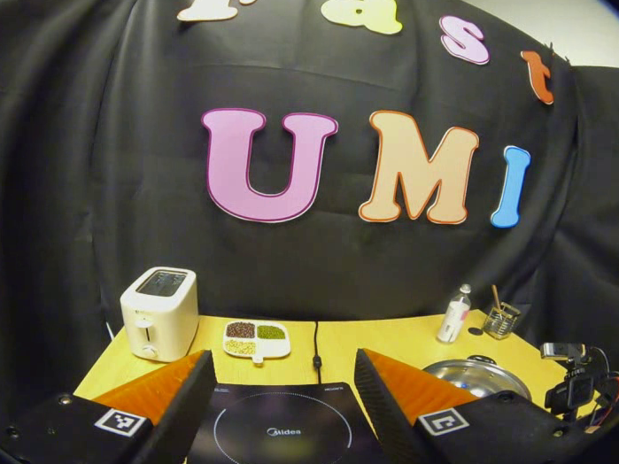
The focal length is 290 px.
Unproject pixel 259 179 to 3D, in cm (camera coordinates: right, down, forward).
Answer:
(-11.3, -13.8, 63.3)

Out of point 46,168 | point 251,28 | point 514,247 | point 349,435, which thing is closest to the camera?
point 349,435

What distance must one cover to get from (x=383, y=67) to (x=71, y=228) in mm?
919

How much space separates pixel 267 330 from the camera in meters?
0.655

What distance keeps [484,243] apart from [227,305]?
2.597 feet

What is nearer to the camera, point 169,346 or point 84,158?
point 169,346

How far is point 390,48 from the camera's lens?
56.7 centimetres

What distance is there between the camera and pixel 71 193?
20.27 inches

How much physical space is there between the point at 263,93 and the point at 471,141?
0.569 metres

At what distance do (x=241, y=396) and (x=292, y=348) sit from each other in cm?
24.1

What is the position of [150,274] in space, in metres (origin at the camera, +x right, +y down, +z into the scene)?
(-0.366, 0.117, 0.579)

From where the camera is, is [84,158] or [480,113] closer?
[84,158]

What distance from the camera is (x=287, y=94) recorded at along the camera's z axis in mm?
581

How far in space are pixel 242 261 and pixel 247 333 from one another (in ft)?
0.663

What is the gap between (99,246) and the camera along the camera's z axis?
0.613 metres

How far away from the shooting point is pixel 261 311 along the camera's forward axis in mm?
733

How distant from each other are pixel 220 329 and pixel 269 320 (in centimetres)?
13.7

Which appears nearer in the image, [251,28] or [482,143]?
[251,28]

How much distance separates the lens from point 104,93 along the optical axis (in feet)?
1.697

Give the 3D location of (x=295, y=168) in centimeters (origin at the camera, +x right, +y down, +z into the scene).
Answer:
(-3.1, -16.4, 63.3)

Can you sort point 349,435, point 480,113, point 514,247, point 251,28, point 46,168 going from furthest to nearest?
point 514,247, point 480,113, point 251,28, point 46,168, point 349,435

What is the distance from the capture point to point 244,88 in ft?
1.857

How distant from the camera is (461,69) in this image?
0.596m
